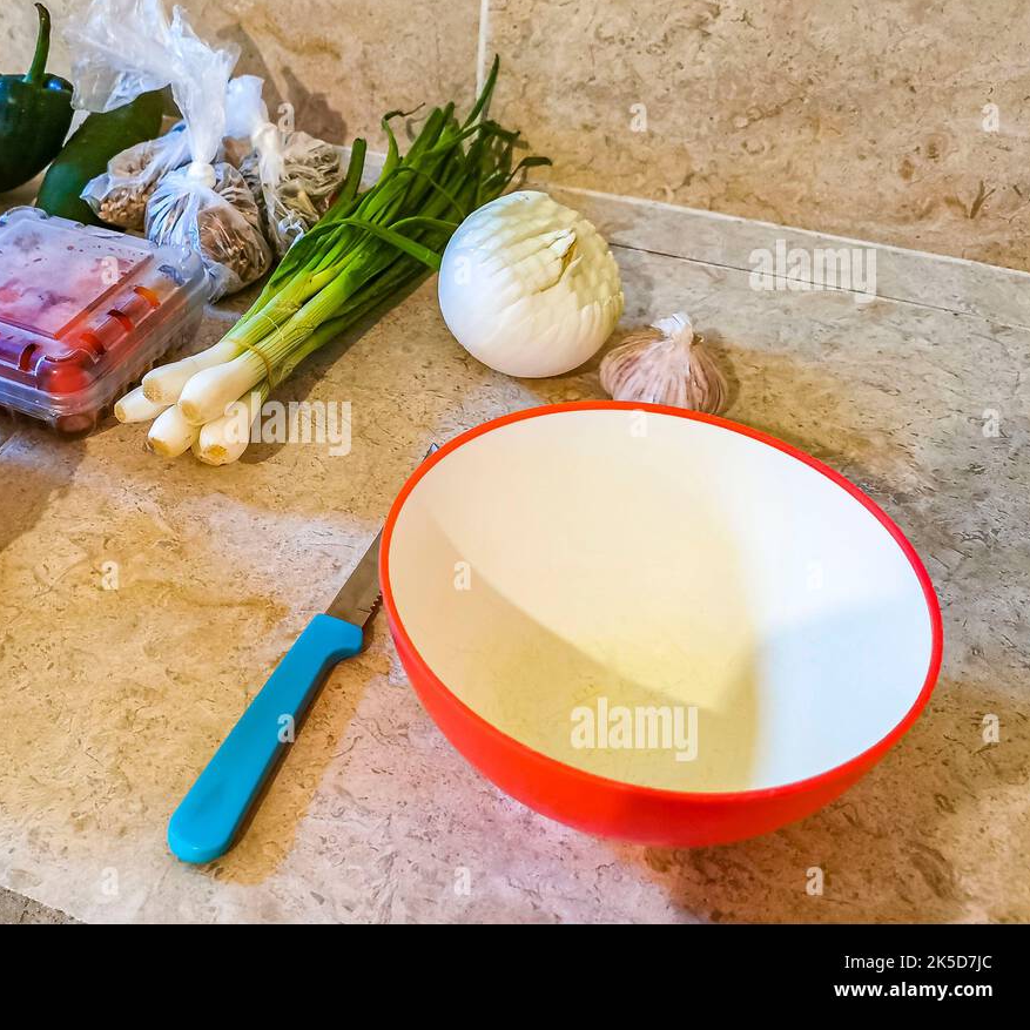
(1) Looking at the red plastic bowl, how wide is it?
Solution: around 9.0 in
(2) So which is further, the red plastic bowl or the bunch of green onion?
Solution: the bunch of green onion
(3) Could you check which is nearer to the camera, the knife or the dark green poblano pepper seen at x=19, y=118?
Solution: the knife
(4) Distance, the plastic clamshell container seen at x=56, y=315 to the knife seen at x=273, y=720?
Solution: around 9.9 in
